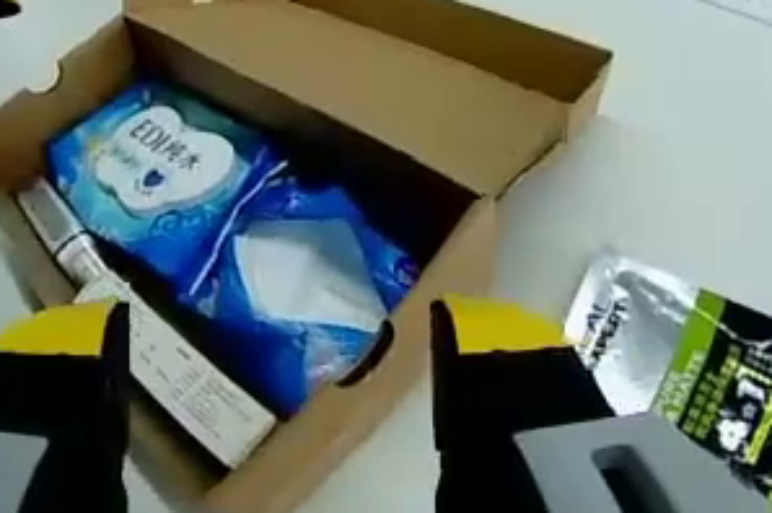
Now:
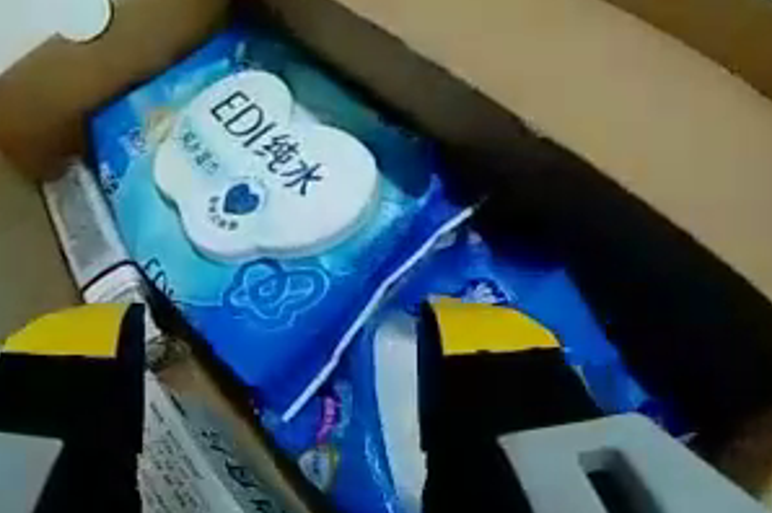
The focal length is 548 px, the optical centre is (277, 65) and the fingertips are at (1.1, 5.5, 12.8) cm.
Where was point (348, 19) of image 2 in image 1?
[216, 68]
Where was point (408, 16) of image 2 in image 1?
[256, 62]
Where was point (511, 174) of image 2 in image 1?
[313, 142]
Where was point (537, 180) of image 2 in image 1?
[328, 143]
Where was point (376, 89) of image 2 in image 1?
[232, 106]
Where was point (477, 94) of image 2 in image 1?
[298, 103]
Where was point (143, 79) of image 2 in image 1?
[83, 117]
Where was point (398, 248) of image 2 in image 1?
[247, 190]
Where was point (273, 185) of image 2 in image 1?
[172, 168]
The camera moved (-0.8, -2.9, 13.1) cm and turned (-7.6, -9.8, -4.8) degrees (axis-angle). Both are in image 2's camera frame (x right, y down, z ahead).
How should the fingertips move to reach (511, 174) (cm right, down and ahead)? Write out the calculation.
In image 1: (313, 142)
Lens distortion: too large to triangulate
Depth by eye ≈ 14.4 cm
Right of the camera ≈ 6.7 cm
Down from the camera ≈ 3.1 cm
Offset = (right, down, depth) - fingertips = (6.7, 3.1, 14.4) - (1.1, 5.5, 12.8) = (5.6, -2.4, 1.6) cm
If I closed now, would that point be between the fingertips? no
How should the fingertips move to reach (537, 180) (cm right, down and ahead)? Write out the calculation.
In image 1: (328, 143)
Lens distortion: too large to triangulate
Depth by eye ≈ 13.3 cm
Right of the camera ≈ 7.0 cm
Down from the camera ≈ 3.1 cm
Offset = (right, down, depth) - fingertips = (7.0, 3.1, 13.3) - (1.1, 5.5, 12.8) = (5.9, -2.4, 0.5) cm
If I closed now, would that point be between the fingertips? no
